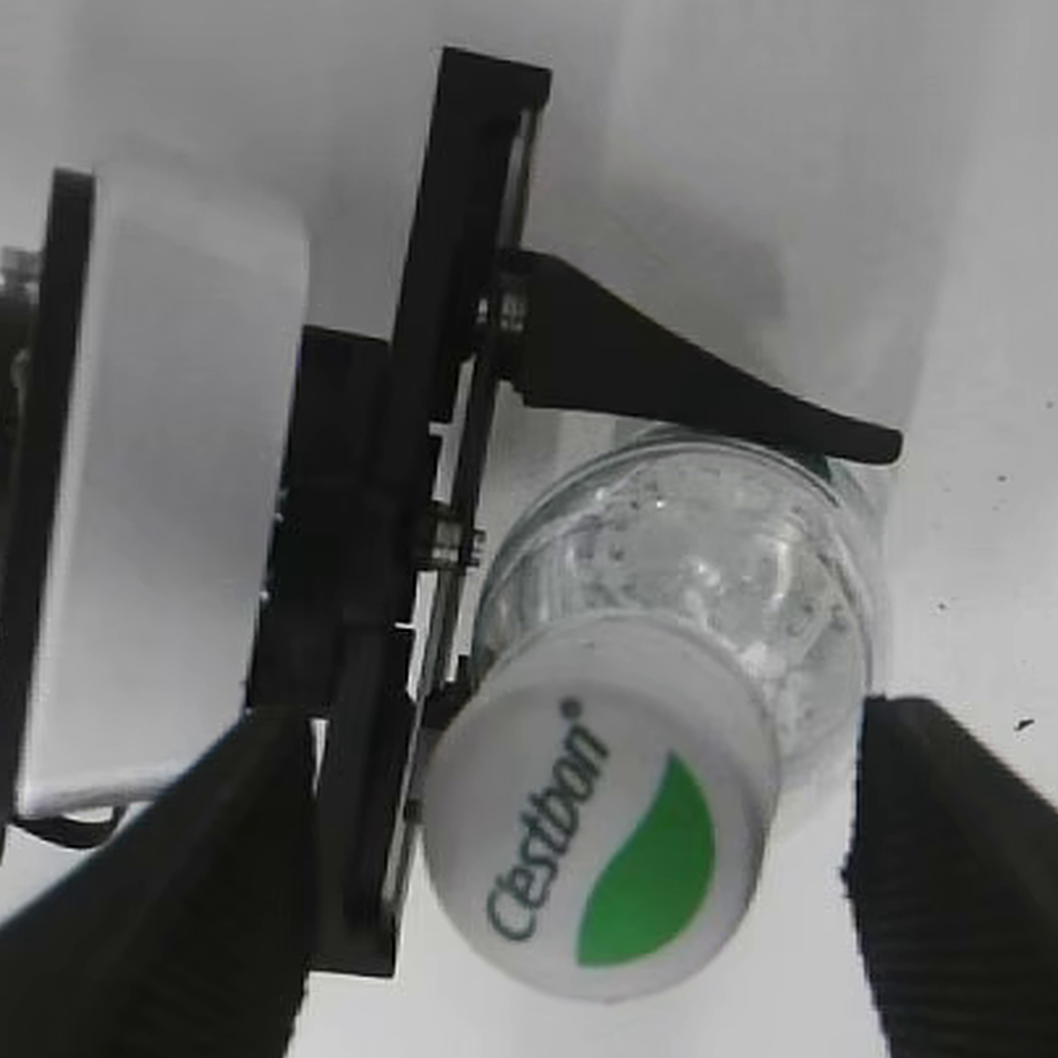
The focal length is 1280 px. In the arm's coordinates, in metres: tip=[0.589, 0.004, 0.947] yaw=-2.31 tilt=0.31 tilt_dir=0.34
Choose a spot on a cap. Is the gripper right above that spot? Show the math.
Cap: at (601, 828)
Spot straight below the gripper: (588, 797)
Gap right in the picture ≈ 0.004 m
Gap up in the picture ≈ 0.003 m
Picture right, in the arm's axes = (cos(yaw), sin(yaw)) = (cos(-2.31), sin(-2.31)) = (-0.674, -0.739)
Picture up, in the arm's axes = (-sin(yaw), cos(yaw)) = (0.739, -0.674)
Move = gap right × picture right + gap up × picture up = 0.004 × (-0.674, -0.739) + 0.003 × (0.739, -0.674) = (0.000, -0.005) m
Goal = tip + move = (0.589, 0.004) + (0.000, -0.005) = (0.589, -0.001) m
Distance to move = √(0.000² + (-0.005)²) = 0.005 m
Lined up (within 0.02 m)? 0.005 < 0.02, so yes
